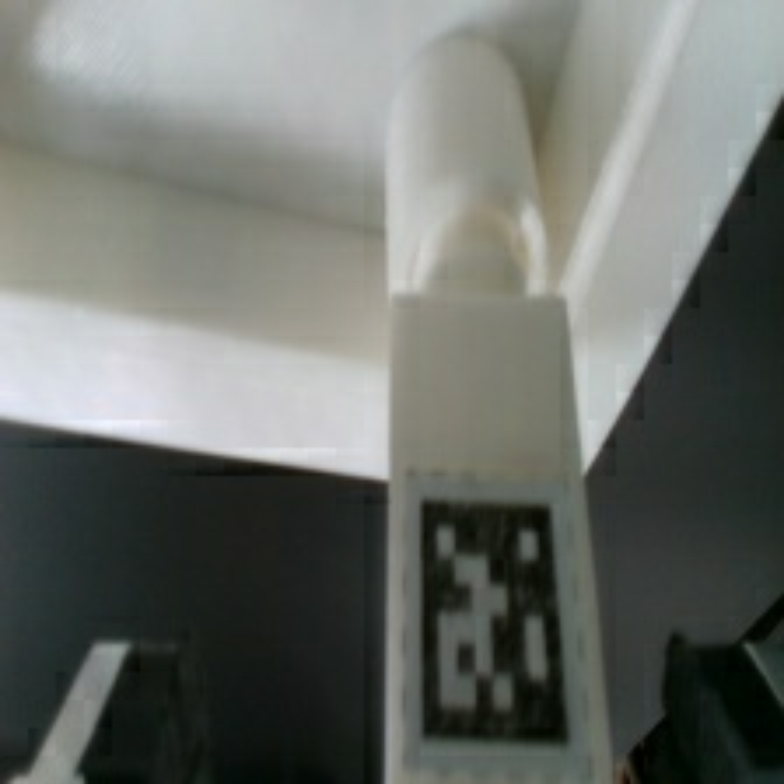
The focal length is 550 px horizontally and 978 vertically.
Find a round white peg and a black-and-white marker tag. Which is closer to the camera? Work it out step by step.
Round white peg: at (467, 169), depth ≈ 10.2 cm
Black-and-white marker tag: at (484, 617), depth ≈ 8.1 cm
Depths: 8.1 < 10.2
Closer to the camera: black-and-white marker tag
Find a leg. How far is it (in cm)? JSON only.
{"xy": [484, 421], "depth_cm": 8.9}
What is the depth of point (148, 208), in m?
0.128
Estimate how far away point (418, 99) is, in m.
0.114
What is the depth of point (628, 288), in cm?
11.7
